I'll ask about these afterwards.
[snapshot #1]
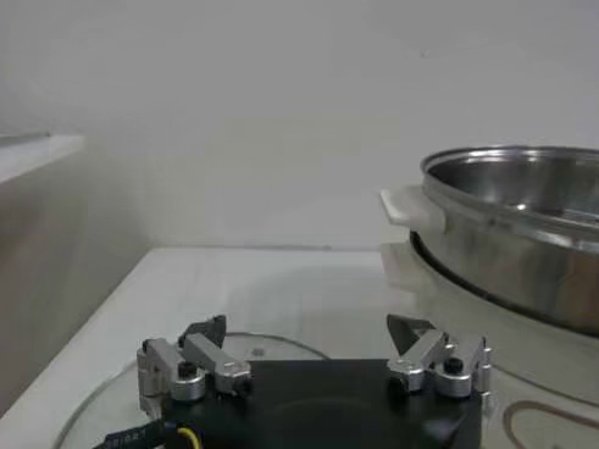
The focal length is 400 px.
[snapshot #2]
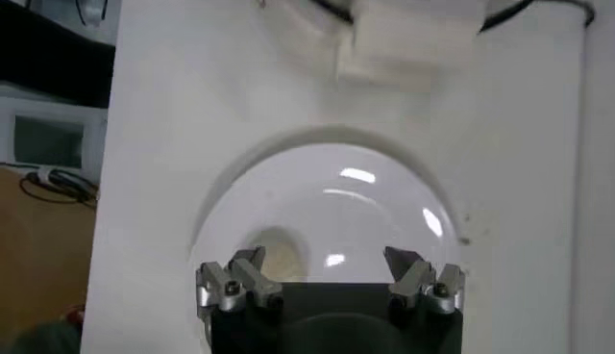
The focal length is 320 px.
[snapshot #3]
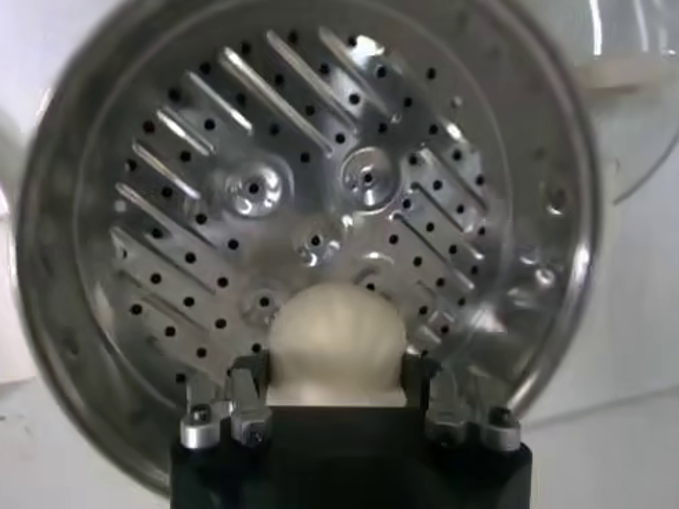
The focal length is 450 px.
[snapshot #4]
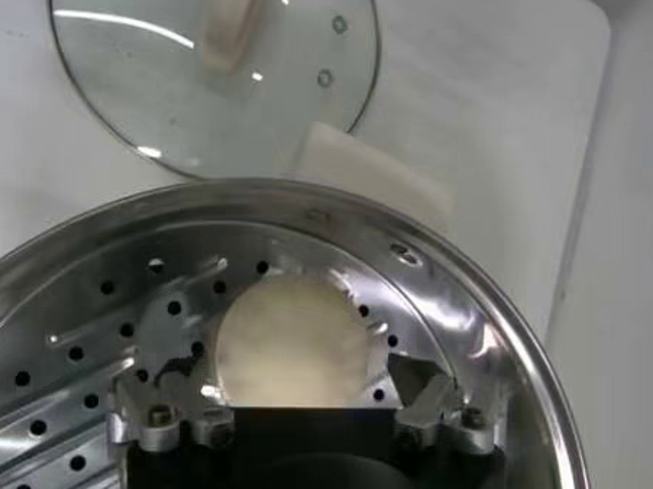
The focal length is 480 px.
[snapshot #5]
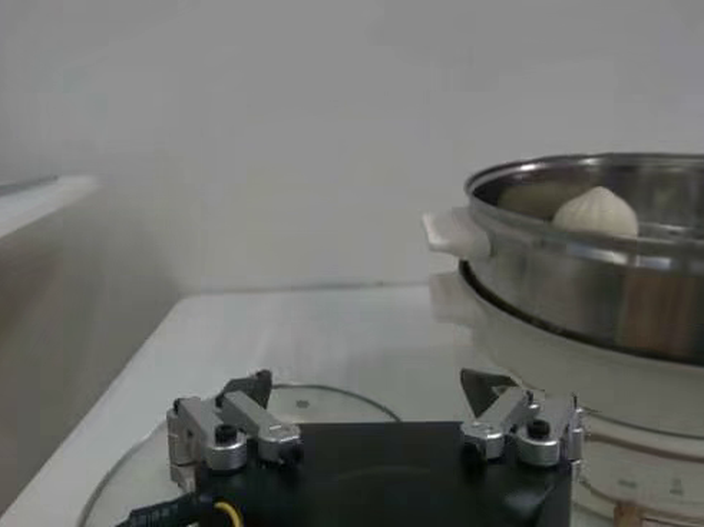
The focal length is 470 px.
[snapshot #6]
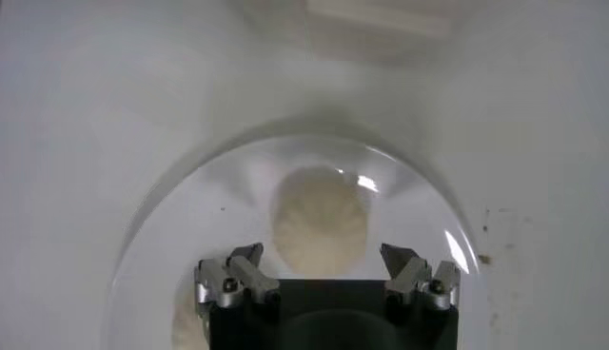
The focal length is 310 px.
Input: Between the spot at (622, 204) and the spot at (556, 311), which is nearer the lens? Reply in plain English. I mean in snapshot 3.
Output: Looks like the spot at (556, 311).
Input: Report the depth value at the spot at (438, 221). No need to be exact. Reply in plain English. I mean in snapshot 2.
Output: Roughly 374 millimetres from the viewpoint.
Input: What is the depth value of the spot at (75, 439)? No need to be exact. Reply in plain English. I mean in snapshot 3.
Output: About 420 millimetres from the camera.
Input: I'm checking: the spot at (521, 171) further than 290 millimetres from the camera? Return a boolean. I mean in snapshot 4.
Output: true
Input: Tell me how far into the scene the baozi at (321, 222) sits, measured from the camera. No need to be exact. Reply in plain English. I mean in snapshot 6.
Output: 276 millimetres, roughly.
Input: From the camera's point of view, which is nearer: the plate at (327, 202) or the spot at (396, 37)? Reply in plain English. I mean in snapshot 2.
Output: the spot at (396, 37)
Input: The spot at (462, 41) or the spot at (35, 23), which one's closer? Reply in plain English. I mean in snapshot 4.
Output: It's the spot at (35, 23).
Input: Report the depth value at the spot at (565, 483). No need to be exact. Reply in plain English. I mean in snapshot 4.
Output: 239 millimetres.
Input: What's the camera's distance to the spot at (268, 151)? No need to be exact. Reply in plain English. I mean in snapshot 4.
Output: Estimated at 399 millimetres.
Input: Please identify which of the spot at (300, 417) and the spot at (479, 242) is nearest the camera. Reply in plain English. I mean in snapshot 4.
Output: The spot at (300, 417) is the nearer one.
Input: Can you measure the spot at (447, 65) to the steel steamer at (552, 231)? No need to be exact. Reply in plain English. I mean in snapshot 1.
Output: About 433 millimetres, straight-line.
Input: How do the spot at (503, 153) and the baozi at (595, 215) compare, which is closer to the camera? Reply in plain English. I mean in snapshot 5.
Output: The baozi at (595, 215) is closer to the camera.
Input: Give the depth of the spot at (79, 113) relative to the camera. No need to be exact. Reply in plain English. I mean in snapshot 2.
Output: Roughly 830 millimetres.
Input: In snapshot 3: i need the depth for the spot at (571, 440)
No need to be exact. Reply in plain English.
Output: Close to 547 millimetres.
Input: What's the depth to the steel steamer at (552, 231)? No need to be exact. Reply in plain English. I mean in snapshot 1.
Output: Its depth is about 254 millimetres.
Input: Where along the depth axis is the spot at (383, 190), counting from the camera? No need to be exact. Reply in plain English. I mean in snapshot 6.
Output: It's about 280 millimetres away.
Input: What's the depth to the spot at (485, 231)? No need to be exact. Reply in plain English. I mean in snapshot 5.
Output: Roughly 351 millimetres.
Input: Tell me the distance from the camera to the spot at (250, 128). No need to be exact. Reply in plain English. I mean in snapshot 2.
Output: About 366 millimetres from the camera.
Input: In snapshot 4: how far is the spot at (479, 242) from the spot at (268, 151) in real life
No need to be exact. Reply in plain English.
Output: Just about 226 millimetres.
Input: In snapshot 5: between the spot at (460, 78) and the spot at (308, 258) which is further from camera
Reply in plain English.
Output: The spot at (308, 258) is farther.
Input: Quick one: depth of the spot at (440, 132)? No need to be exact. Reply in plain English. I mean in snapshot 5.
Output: The spot at (440, 132) sits about 659 millimetres away.
